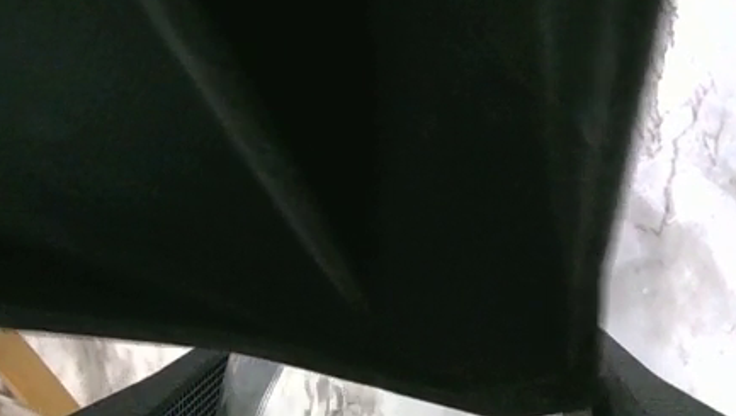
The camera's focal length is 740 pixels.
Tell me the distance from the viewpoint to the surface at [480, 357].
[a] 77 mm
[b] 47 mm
[a] 77 mm
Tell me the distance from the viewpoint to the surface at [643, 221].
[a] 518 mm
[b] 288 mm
[b] 288 mm
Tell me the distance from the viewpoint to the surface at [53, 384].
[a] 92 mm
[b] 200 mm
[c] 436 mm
[c] 436 mm
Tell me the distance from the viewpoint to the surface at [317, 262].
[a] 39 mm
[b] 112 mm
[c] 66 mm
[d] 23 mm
[c] 66 mm
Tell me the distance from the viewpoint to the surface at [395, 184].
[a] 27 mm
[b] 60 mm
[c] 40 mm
[b] 60 mm
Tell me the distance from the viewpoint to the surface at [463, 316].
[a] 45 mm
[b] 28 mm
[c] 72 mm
[c] 72 mm
